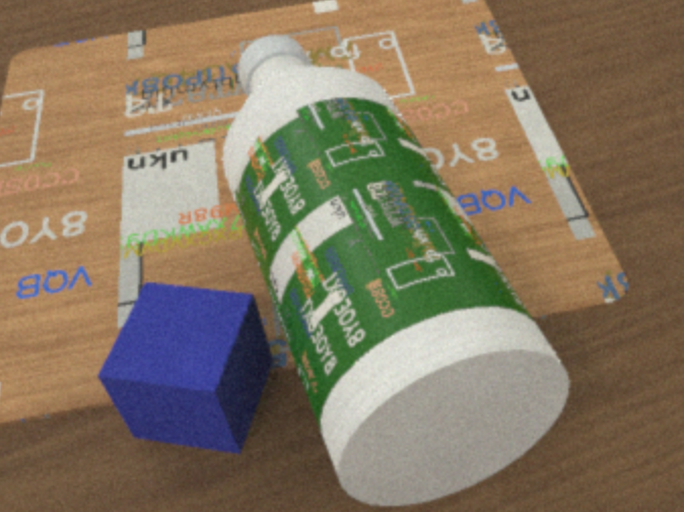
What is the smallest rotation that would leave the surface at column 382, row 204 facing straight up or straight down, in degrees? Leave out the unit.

5

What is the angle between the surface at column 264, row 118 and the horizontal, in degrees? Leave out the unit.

30

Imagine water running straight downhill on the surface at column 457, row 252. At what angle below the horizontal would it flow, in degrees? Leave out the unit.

30

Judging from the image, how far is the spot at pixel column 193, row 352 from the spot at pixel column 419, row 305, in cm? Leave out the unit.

7.8

